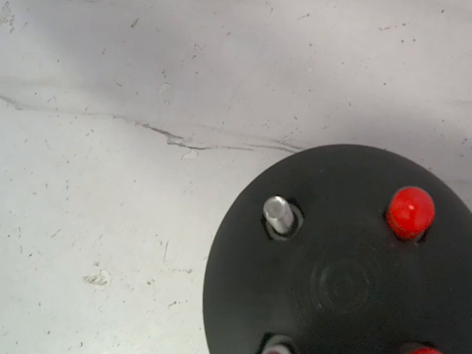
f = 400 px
Hey, how wide's the red cap located at <412, 205> in mm? Digits only. 14
